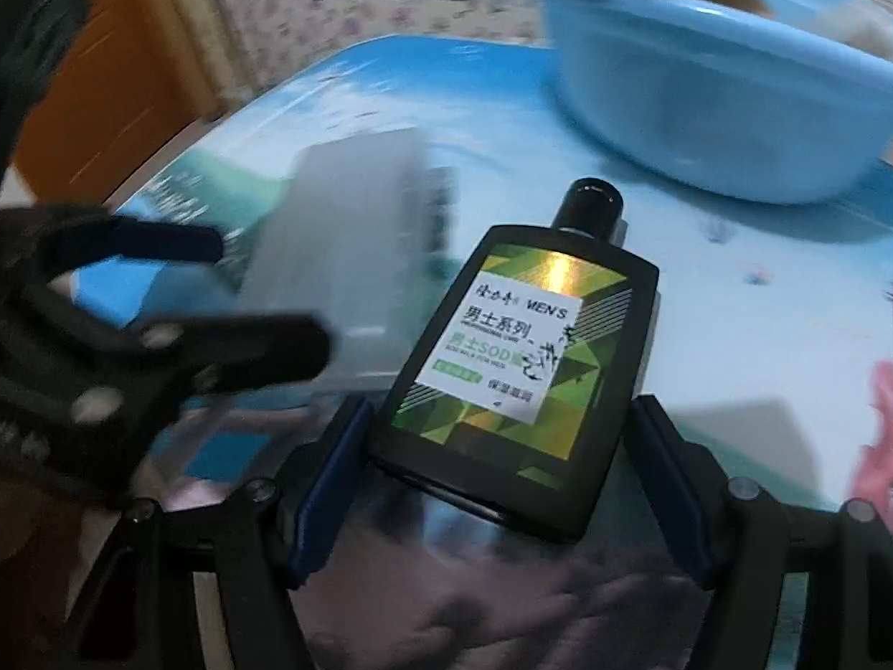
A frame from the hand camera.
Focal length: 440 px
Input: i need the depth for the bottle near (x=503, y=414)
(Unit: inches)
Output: 4.0 inches
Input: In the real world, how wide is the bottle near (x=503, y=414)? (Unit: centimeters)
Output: 5.6 centimeters
